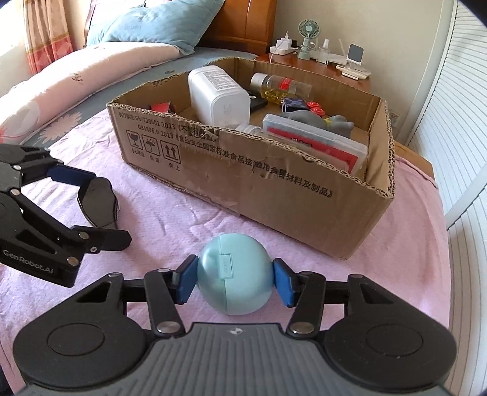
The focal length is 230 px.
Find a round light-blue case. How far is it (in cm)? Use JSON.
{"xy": [234, 274], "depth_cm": 11.8}
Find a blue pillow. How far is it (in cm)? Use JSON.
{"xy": [158, 24], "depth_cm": 74.3}
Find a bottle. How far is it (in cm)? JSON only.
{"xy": [280, 87], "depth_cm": 28.4}
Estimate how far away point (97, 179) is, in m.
0.20
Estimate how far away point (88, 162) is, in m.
0.24
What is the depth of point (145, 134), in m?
0.18
